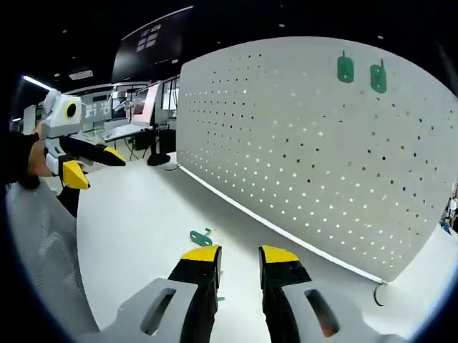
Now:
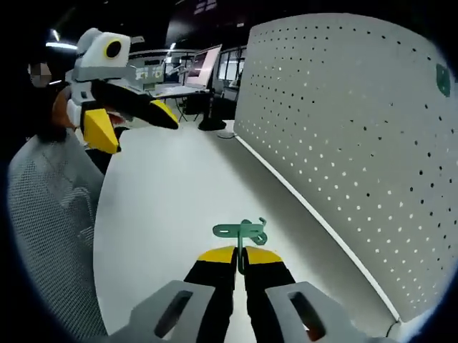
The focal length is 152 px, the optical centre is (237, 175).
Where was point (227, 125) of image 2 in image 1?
[171, 157]
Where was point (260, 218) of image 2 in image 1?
[206, 228]
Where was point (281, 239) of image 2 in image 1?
[230, 243]
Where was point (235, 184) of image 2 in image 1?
[184, 208]
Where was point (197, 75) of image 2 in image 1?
[141, 113]
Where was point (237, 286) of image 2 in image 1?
hidden
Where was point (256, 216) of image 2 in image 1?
[203, 228]
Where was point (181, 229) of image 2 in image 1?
[146, 251]
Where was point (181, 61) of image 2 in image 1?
[127, 94]
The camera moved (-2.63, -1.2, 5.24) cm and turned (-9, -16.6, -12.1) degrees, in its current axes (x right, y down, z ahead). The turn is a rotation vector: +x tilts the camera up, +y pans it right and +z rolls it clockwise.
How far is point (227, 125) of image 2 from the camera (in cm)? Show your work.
Same point in image 1: (171, 157)
Lens distortion: small
Without the rotation = (171, 157) rotated by (9, 16.6, 12.1) degrees = (224, 126)
Parallax in x = 224 - 227 = -3 px, too small to triangulate
Depth ≈ 56.6 cm
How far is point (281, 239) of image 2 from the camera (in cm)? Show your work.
Same point in image 1: (230, 243)
Lens distortion: too large to triangulate
Depth ≈ 20.4 cm
